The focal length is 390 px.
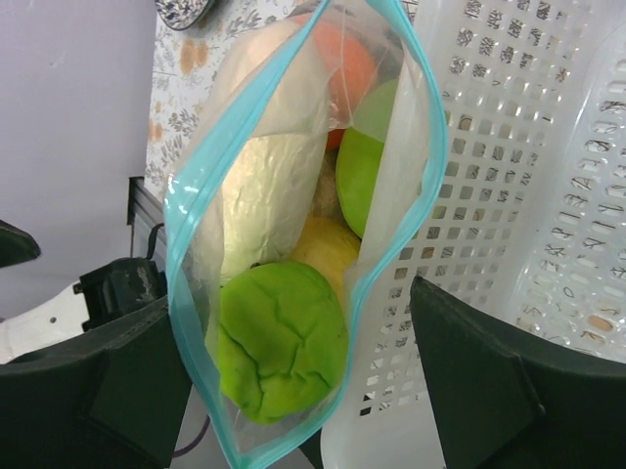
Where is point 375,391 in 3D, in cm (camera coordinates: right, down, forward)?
(3.3, 8.2, 20.7)

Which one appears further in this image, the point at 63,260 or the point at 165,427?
the point at 63,260

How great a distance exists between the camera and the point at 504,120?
17.7 centimetres

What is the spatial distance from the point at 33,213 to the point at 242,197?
616mm

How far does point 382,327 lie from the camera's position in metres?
0.19

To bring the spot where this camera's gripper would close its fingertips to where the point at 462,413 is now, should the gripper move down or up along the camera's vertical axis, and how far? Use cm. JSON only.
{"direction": "down", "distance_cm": 2.7}

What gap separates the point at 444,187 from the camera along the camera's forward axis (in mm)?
175

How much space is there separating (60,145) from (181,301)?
2.032 feet

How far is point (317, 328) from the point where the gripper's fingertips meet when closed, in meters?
0.02

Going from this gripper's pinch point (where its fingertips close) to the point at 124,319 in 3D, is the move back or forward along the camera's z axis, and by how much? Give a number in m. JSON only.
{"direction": "back", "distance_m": 0.048}

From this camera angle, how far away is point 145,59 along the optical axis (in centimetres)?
61.7

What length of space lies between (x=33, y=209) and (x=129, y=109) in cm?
22.4

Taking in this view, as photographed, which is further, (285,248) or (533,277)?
(533,277)

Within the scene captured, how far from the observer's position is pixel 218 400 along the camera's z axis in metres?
0.15

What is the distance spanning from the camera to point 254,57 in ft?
0.53

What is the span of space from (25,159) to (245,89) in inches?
24.74

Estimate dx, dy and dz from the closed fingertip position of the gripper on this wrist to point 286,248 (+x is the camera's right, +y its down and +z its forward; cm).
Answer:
(-1.2, -1.4, 4.2)

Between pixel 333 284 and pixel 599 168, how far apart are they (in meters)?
0.15

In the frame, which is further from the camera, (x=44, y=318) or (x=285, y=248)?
(x=44, y=318)

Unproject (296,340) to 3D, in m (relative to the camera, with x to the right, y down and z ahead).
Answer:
(-0.007, 0.041, 0.154)

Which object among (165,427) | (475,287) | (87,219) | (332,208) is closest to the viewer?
(165,427)

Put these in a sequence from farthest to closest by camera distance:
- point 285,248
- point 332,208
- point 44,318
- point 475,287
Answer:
1. point 44,318
2. point 332,208
3. point 475,287
4. point 285,248

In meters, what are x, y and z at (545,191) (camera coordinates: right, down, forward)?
(0.126, -0.026, 0.207)

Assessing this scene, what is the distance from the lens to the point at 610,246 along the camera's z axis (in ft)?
0.63

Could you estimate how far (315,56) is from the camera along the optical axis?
169 mm

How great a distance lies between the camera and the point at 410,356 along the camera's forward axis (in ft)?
0.69

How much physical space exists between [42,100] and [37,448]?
65.4 centimetres
